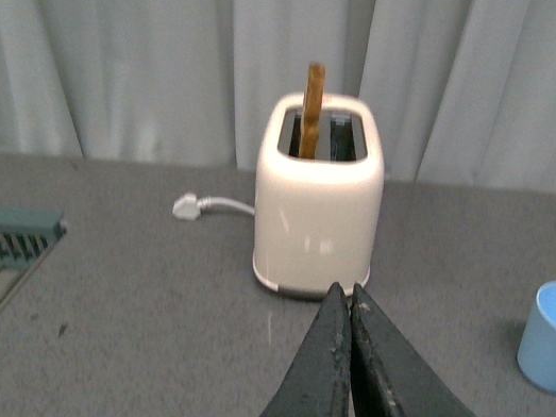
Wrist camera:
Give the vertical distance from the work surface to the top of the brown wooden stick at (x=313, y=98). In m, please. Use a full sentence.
The top of the brown wooden stick at (x=313, y=98) is 0.237 m above the work surface.

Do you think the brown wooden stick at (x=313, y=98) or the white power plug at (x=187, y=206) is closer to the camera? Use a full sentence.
Checking the brown wooden stick at (x=313, y=98) against the white power plug at (x=187, y=206), the one with less depth is the brown wooden stick.

